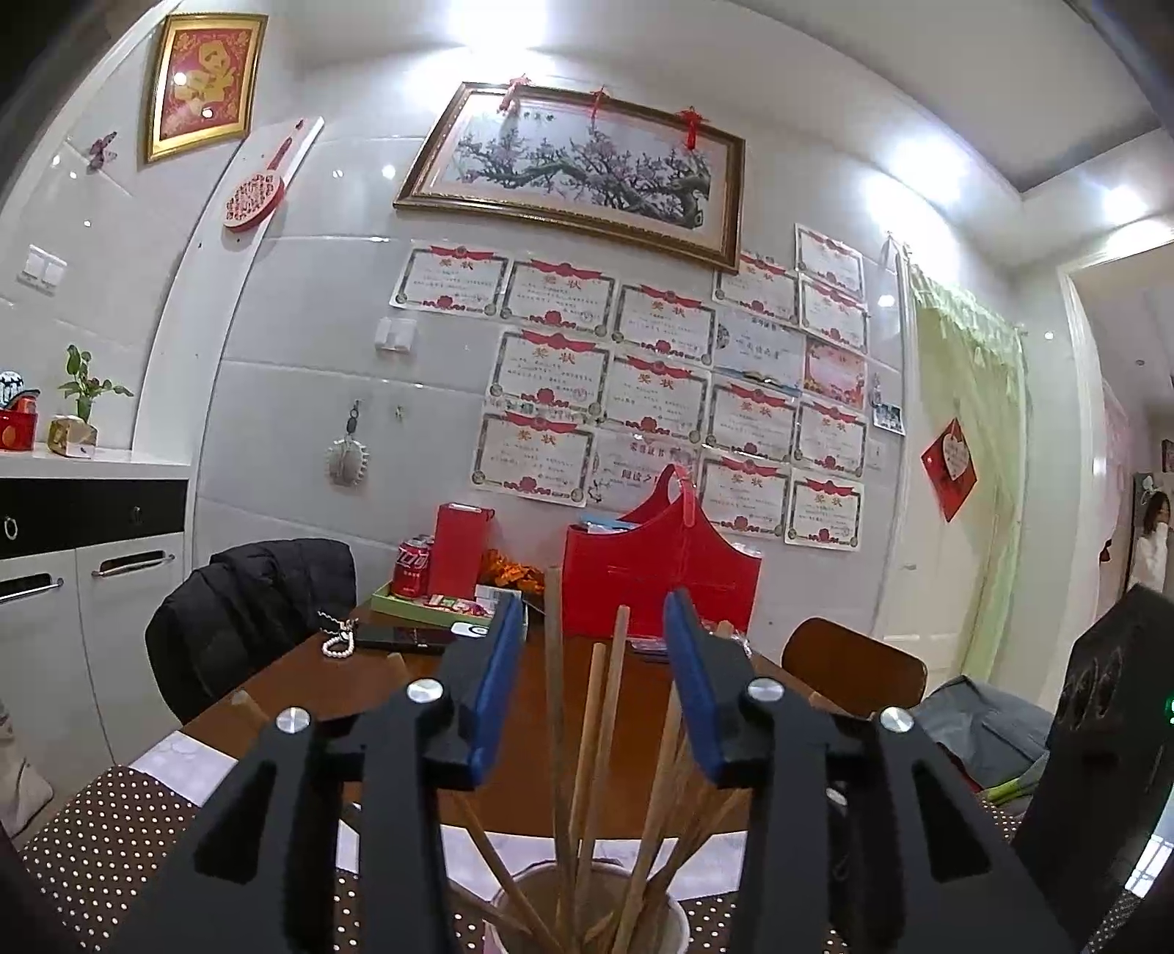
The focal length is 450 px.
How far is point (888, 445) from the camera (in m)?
1.173
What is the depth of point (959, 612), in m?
1.324
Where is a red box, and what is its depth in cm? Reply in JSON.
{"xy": [462, 528], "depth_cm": 88.1}
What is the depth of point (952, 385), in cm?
125.9
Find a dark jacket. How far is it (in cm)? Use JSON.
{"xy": [246, 607], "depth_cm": 47.5}
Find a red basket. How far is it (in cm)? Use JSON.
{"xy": [633, 568], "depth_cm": 87.0}
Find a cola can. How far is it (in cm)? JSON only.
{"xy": [409, 581], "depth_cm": 82.4}
